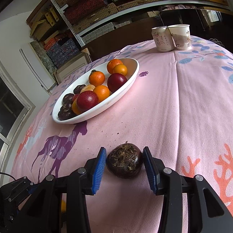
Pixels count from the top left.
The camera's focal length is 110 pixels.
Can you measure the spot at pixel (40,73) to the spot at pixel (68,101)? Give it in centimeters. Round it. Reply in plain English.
The 3D distance between the spot at pixel (40,73) and the spot at pixel (68,101) comes to 144 cm.
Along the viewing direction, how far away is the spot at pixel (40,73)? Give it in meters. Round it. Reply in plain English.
The camera is separated from the spot at pixel (40,73) by 1.18 m.
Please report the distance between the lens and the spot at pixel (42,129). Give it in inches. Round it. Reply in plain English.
The camera sees the spot at pixel (42,129) at a depth of 13 in.
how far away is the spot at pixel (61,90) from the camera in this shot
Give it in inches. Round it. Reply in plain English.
The estimated depth of the spot at pixel (61,90) from the camera is 21 in.
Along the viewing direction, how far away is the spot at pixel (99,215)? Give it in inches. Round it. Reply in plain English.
Looking through the camera, the spot at pixel (99,215) is about 3 in away.
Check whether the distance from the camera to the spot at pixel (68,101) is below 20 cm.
no
